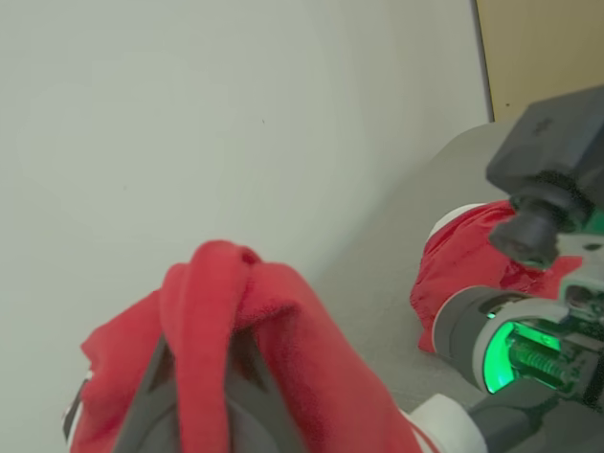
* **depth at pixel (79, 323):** 52.3 cm.
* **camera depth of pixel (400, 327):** 58.4 cm.
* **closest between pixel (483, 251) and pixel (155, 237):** Pixel (483, 251).
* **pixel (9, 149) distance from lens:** 45.9 cm.
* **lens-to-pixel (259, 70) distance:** 79.5 cm.
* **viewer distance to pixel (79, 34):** 52.7 cm.
